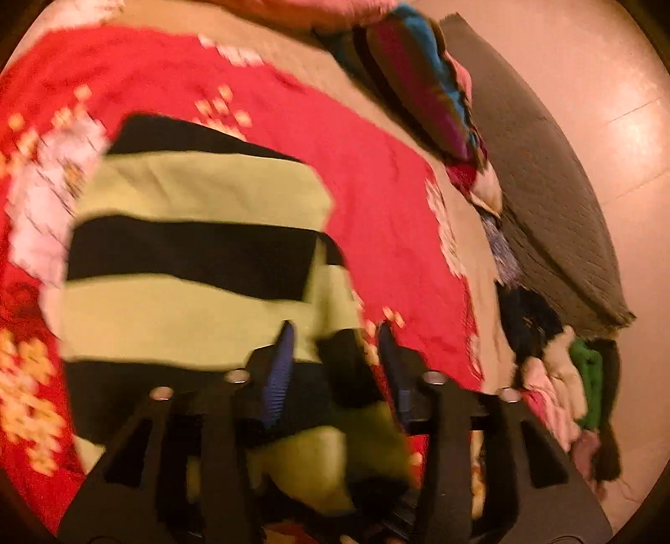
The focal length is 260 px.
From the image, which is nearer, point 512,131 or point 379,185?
point 379,185

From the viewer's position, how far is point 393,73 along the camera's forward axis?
487 mm

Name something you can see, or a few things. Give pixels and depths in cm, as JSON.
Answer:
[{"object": "striped pillow", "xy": [418, 75], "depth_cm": 46.8}, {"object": "red floral blanket", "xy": [377, 176], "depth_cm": 39.4}, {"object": "grey quilted mat", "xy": [544, 179], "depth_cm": 84.2}]

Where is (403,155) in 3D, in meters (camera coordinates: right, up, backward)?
(0.143, 0.233, -0.491)

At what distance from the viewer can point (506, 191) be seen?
96.8 centimetres

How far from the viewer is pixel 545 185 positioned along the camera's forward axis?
0.84 m

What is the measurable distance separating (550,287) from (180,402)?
49.11 inches

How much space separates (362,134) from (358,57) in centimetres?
30.5

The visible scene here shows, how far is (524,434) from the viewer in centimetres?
4.7

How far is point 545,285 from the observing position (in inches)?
33.15

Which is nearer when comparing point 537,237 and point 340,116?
point 340,116

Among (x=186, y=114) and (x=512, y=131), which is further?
(x=512, y=131)

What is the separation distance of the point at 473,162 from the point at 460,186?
0.11m

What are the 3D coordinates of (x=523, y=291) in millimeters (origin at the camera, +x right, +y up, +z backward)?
(735, -98, -806)

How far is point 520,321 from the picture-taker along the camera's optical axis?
63.2 centimetres

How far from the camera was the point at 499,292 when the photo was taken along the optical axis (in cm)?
66.7

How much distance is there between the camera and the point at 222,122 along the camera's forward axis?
0.23 meters

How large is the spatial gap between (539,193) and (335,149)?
107.9 cm
